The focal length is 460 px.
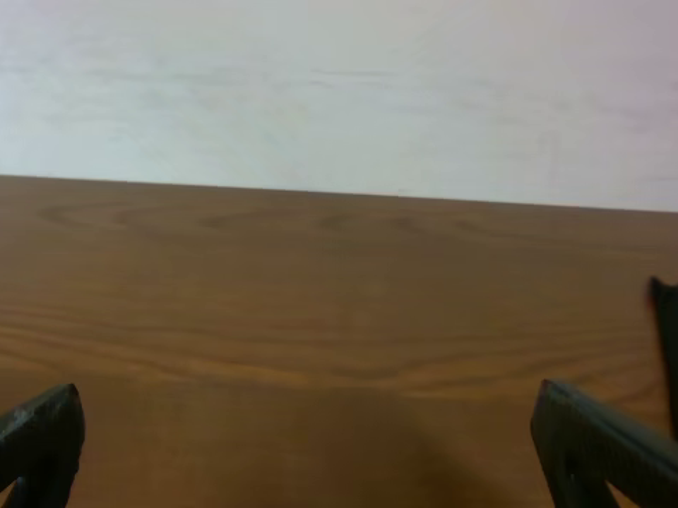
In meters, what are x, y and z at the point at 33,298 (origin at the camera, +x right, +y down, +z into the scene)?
(-0.264, 0.038, 0.375)

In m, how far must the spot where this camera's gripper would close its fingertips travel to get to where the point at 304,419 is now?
0.215

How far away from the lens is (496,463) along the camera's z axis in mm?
282

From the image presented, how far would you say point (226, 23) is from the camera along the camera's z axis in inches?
20.06

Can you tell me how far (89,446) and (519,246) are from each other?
17.78 inches

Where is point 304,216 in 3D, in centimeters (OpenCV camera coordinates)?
(-4.2, -4.5, 54.8)

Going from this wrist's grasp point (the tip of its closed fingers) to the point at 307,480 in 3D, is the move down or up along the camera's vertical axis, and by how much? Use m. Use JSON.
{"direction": "down", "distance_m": 0.095}

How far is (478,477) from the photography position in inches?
10.78

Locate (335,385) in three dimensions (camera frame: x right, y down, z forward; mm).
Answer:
(-3, 93, 324)

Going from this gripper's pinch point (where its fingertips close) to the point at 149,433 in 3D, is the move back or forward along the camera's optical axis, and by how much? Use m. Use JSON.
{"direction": "forward", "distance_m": 0.180}

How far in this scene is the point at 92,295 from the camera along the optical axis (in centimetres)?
38.6

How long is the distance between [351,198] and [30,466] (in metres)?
0.544

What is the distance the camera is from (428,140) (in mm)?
581

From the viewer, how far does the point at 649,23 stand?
517 mm

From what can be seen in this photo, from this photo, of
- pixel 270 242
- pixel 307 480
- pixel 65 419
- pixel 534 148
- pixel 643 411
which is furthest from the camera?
pixel 534 148

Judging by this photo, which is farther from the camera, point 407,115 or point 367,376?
point 407,115

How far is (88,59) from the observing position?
0.526 metres

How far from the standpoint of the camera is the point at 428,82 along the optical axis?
21.49 inches

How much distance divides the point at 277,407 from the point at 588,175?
0.511 m

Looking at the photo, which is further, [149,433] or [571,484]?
[149,433]

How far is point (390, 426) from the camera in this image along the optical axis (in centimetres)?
29.9

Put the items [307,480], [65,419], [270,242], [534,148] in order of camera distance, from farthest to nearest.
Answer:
[534,148], [270,242], [307,480], [65,419]

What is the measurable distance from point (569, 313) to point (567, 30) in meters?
0.319

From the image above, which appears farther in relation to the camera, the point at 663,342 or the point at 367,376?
the point at 663,342

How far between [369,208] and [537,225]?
204mm

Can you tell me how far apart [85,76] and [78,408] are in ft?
1.877

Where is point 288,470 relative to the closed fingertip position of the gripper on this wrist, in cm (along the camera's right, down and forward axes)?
(-2.2, 9.2, 17.0)
